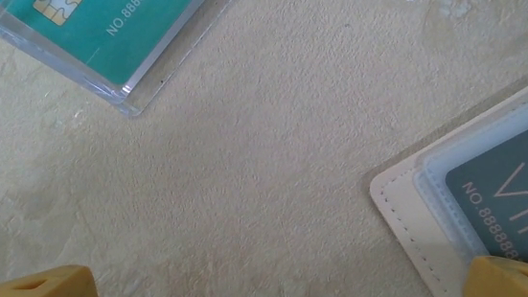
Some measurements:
Query: Relative move from jaws to the thin credit card at (519,192) (millimeters)? Return JSON. Count right and up and forward as positive.
Result: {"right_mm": 62, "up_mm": 19, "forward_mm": 10}
